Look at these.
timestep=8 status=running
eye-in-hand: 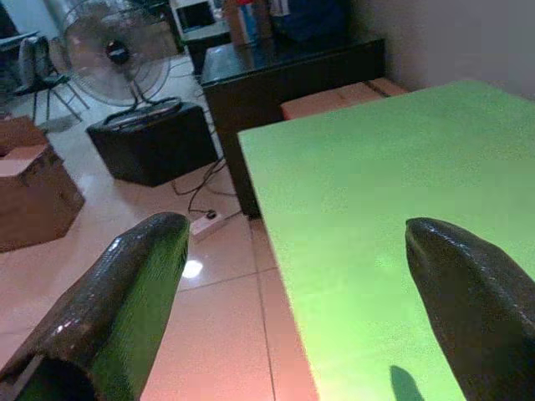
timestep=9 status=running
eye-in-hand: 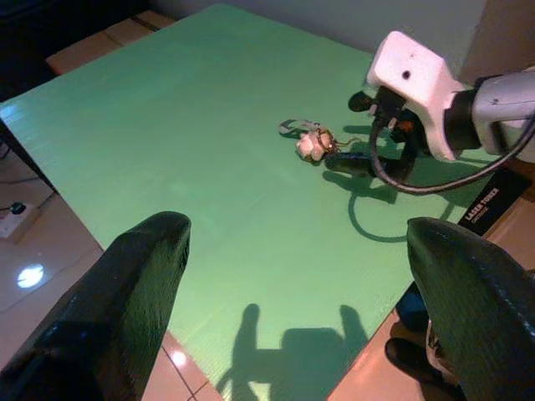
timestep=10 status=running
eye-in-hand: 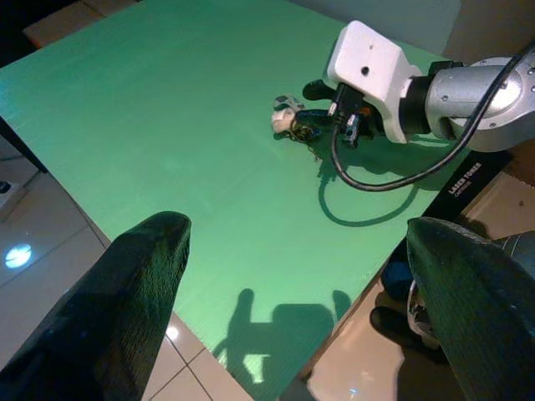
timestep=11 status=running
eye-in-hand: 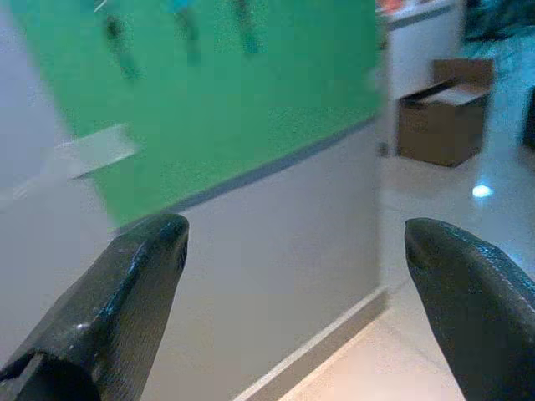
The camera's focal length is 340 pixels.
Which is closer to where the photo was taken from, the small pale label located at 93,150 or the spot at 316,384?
The small pale label located at 93,150.
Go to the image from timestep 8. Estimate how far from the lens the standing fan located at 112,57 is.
52 inches.
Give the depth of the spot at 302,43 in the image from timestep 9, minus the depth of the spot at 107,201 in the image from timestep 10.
8 inches.
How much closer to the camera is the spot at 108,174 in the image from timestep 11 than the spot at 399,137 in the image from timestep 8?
3 inches.
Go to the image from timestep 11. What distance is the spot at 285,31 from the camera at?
20 inches.
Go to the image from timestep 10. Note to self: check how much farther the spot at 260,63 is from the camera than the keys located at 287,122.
4 inches.
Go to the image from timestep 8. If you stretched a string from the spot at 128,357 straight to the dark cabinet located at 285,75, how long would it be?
36 inches.
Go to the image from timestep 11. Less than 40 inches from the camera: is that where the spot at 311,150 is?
Yep.
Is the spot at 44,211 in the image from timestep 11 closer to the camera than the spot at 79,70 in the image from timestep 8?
Yep.
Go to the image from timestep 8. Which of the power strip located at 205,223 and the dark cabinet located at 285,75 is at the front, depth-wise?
The dark cabinet.
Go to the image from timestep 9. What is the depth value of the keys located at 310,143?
15 inches.
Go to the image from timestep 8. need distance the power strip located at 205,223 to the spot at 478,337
45 inches.
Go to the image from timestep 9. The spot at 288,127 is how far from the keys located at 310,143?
2 inches.
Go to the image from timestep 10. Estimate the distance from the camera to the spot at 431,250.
3 inches.
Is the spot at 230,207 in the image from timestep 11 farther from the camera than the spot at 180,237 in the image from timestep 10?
Yep.
